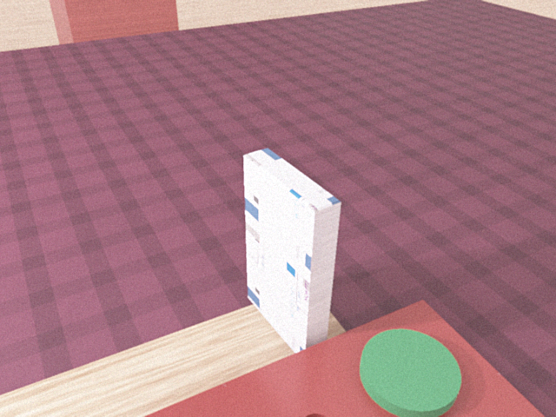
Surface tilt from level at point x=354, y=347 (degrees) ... 0 degrees
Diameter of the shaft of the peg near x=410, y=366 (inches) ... 2 inches
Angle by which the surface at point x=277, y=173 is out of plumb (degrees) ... 89 degrees
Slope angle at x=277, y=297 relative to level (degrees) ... 90 degrees
